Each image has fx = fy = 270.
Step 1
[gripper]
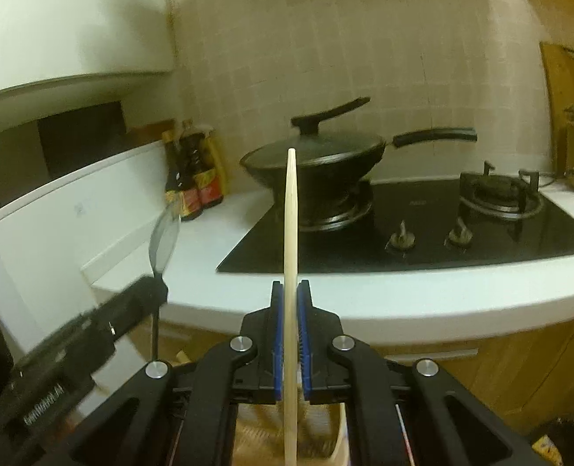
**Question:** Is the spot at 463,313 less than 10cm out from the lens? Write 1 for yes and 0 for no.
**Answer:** 0

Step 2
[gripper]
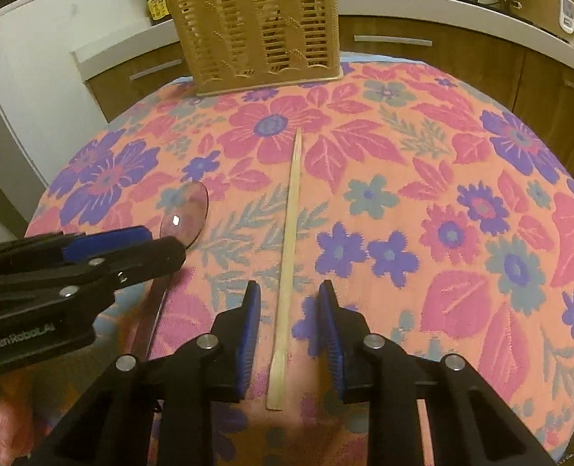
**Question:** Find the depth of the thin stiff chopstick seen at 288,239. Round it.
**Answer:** 15cm.

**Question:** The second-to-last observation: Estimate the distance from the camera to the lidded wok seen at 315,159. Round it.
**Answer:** 44cm.

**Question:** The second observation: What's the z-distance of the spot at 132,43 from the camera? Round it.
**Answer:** 39cm.

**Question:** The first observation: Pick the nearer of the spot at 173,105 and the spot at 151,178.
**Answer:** The spot at 151,178.

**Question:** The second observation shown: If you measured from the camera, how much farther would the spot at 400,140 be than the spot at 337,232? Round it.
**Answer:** 4cm.

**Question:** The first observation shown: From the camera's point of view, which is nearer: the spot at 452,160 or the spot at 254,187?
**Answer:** The spot at 452,160.

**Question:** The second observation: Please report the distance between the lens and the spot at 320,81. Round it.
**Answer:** 28cm.

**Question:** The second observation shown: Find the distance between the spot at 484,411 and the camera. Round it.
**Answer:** 5cm.

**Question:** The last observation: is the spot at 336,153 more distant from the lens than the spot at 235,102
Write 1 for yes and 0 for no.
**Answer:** 0

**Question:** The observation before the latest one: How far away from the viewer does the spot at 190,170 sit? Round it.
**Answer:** 78cm.

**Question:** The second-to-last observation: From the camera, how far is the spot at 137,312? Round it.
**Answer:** 12cm.

